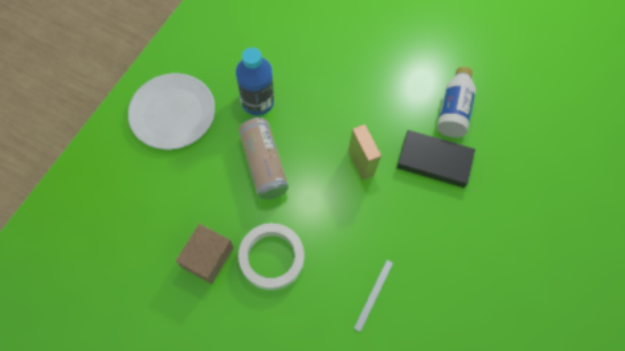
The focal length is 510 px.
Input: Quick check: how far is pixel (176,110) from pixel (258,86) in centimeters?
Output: 18.0 cm
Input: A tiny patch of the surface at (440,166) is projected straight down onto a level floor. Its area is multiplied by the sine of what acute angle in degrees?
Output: 90°
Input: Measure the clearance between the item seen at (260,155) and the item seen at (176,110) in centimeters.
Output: 5.7 cm
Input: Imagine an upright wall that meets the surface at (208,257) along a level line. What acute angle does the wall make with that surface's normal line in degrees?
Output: 1°
